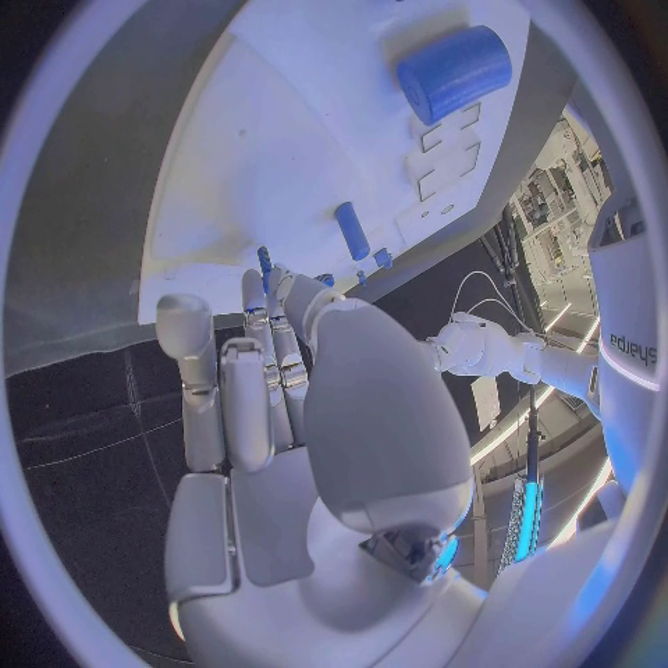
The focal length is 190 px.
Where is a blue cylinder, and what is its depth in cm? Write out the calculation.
Position in the image: (347, 216)
Endpoints: (342, 205), (363, 258)
Size in the image = √((363 − 342)² + (258 − 205)²) = 57 px
Physical size ≈ 4.1 cm
Distance = focal length × physical size / size in the image = 190 × 4.1 / 57 = 13.7 cm
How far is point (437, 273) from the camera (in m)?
0.677
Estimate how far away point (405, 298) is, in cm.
74.3
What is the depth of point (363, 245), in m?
0.136
